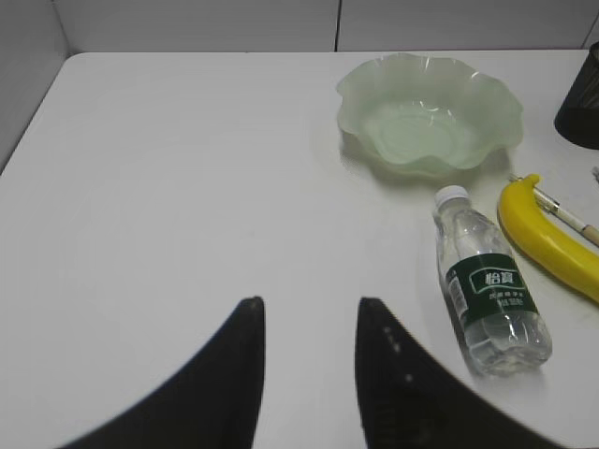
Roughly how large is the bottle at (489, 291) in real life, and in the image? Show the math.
Physical size ≈ 17.5 cm
Endpoints: (450, 186), (519, 370)
Apparent size = √((519 - 450)² + (370 - 186)²) = 197 px
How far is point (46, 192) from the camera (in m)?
0.481
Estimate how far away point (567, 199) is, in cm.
49.8
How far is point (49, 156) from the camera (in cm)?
51.9
